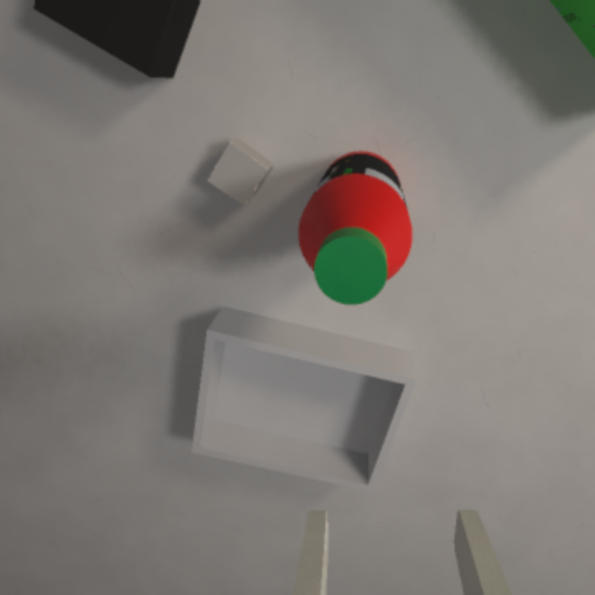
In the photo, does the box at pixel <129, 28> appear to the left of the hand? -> Yes.
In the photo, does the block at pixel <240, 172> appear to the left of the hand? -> Yes.
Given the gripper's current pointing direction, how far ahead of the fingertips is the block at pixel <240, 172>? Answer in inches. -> 9 in.
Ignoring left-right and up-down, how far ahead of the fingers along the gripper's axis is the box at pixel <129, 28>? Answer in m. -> 0.20 m.
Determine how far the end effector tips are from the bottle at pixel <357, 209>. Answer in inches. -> 5 in.
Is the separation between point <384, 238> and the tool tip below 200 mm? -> Yes.
